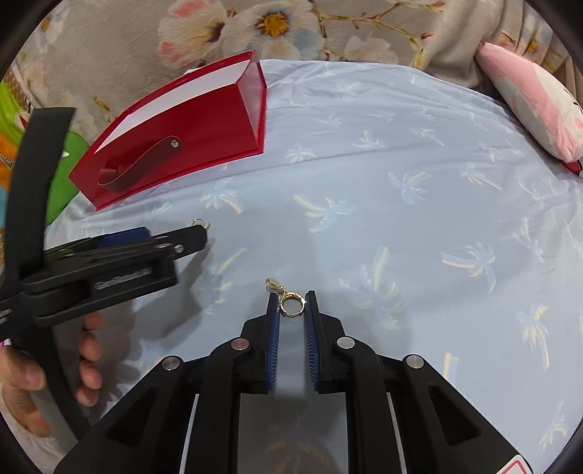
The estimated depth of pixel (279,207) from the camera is 185 mm.
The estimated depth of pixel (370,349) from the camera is 70 mm.
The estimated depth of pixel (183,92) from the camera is 351 mm.
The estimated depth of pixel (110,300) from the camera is 75 mm.
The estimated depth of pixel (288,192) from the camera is 195 mm.
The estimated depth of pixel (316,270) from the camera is 143 mm.
